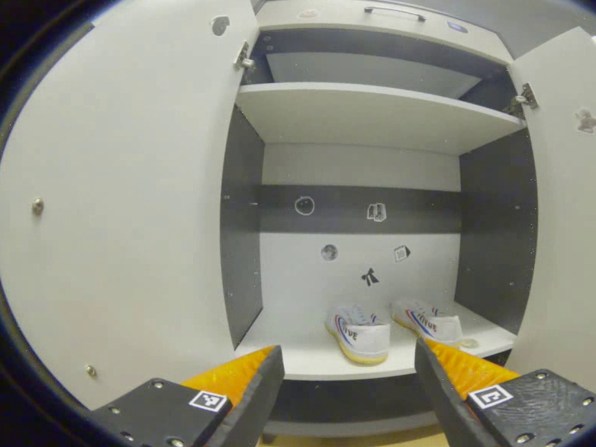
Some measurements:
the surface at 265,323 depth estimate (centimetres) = 51.5
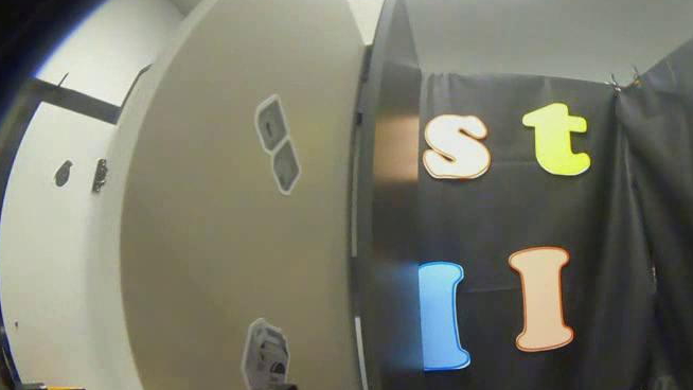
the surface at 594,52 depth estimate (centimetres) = 87.0
